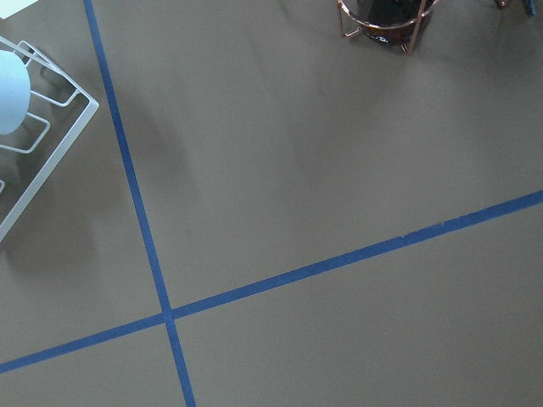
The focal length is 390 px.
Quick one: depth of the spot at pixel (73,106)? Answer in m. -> about 0.436 m
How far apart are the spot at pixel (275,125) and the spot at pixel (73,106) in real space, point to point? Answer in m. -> about 0.232 m
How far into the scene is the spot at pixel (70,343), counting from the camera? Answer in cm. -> about 41.0 cm
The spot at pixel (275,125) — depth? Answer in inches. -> about 14.9 in
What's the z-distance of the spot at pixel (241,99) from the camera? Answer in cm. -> about 39.1 cm
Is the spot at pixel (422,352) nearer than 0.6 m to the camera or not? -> yep
